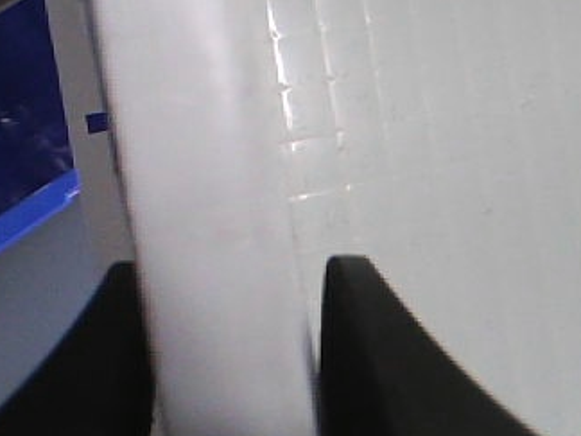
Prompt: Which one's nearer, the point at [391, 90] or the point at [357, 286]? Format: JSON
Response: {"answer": "point at [357, 286]"}

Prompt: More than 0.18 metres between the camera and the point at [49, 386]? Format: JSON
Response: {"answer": false}

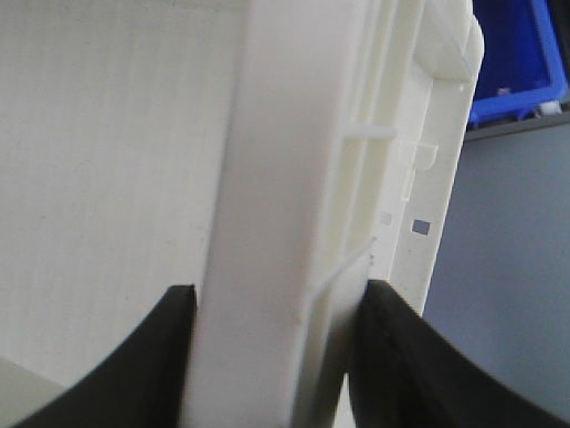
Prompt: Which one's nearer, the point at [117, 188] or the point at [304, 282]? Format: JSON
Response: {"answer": "point at [304, 282]"}

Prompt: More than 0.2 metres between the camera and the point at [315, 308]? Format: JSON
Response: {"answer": false}

